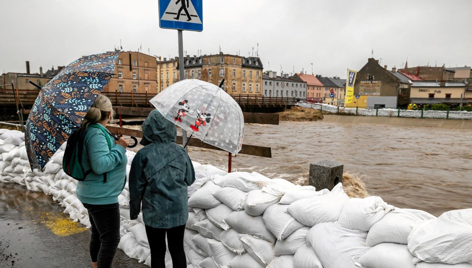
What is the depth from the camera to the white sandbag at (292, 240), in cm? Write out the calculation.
Edge pixels: (273, 248), (309, 229)
Physical size parallel to the image plane ≈ 25.3 cm
Size in pixels = √((309 − 273)² + (248 − 229)²) = 41 px
Focal length ≈ 320 px
Depth = focal length × physical size / size in pixels = 320 × 25.3 / 41 = 197.5 cm
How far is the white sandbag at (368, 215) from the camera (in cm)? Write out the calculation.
Edge pixels: (342, 208), (394, 208)
Physical size parallel to the image plane ≈ 29.1 cm
Size in pixels = 394 − 342 = 52 px
Depth = focal length × physical size / size in pixels = 320 × 29.1 / 52 = 179.1 cm
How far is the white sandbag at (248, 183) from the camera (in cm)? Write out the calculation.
Edge pixels: (223, 176), (268, 180)
Physical size parallel to the image plane ≈ 34.9 cm
Size in pixels = √((268 − 223)² + (180 − 176)²) = 45 px
Depth = focal length × physical size / size in pixels = 320 × 34.9 / 45 = 248.2 cm
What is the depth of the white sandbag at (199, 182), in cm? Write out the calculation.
Edge pixels: (187, 195), (208, 175)
Physical size parallel to the image plane ≈ 24.8 cm
Size in pixels = √((208 − 187)² + (195 − 175)²) = 29 px
Depth = focal length × physical size / size in pixels = 320 × 24.8 / 29 = 273.7 cm
